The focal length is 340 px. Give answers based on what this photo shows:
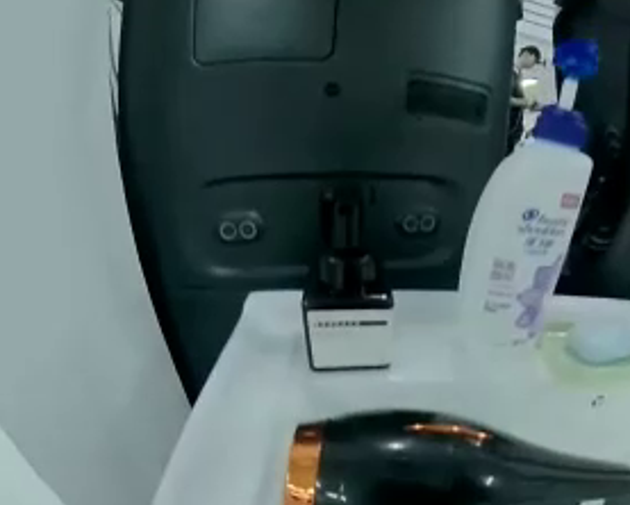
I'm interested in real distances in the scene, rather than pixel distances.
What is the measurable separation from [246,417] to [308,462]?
0.317ft

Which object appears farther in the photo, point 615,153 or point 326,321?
point 615,153

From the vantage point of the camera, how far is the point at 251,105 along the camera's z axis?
1.427 ft

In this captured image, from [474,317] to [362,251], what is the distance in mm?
108

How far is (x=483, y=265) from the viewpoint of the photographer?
9.61 inches

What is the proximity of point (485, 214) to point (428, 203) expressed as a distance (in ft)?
0.795

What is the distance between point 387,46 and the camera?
412mm

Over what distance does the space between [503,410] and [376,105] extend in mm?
379

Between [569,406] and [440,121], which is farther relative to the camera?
[440,121]

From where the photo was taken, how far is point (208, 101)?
1.431 ft

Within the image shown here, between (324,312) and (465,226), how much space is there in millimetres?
328

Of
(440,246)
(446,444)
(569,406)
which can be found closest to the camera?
(446,444)

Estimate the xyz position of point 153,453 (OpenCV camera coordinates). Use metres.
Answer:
(-0.207, 0.217, 0.375)

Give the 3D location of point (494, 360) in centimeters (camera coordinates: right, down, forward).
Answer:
(15.6, 9.2, 26.6)

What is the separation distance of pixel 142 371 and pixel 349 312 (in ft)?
0.938

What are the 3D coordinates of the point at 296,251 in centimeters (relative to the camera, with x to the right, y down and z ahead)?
(-2.4, -0.2, 48.8)

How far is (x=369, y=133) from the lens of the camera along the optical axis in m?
0.443

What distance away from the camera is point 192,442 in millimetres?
207

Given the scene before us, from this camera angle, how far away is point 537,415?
220 mm

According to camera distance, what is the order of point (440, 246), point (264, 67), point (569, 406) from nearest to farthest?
1. point (569, 406)
2. point (264, 67)
3. point (440, 246)

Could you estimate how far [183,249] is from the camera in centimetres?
49.1

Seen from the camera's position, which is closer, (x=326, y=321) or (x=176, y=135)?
(x=326, y=321)

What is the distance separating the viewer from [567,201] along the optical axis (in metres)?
0.209
